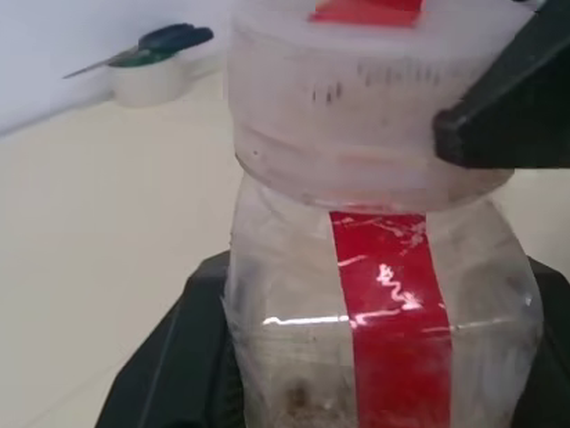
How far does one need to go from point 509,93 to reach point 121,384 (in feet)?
0.174

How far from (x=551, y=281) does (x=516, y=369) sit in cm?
1.4

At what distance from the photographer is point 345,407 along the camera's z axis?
2.49 inches

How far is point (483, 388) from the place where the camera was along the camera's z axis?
0.204 ft

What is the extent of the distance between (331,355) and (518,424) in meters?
0.027

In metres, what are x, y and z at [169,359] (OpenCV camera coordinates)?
(-0.013, 0.017, 0.064)

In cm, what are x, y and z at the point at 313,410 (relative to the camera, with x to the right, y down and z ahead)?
(0.3, 2.3, 6.4)

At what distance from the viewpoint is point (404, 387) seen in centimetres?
6.1

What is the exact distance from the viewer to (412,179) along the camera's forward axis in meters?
0.061

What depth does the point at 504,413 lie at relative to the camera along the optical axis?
65 millimetres

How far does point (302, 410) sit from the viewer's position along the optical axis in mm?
65

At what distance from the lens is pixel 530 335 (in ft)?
0.201

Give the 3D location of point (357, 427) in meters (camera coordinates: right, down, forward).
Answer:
(0.009, 0.025, 0.064)

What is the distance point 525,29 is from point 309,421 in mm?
52

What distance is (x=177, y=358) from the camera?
2.51 inches

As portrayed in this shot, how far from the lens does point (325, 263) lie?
0.063 meters

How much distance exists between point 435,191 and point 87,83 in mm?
627
